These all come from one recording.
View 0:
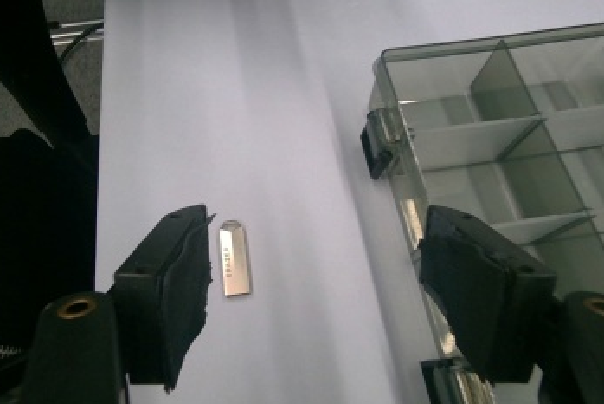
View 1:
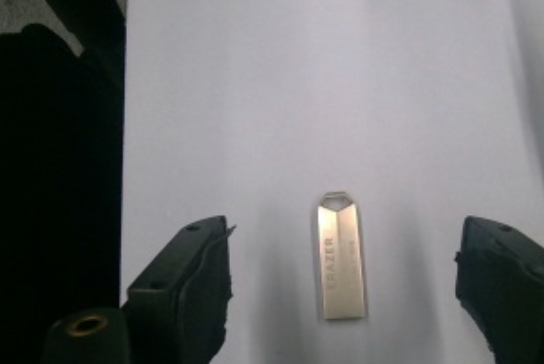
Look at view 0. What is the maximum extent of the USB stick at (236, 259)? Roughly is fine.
It's about 38 mm long.
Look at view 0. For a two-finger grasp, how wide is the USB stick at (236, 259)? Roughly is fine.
Somewhere near 14 mm.
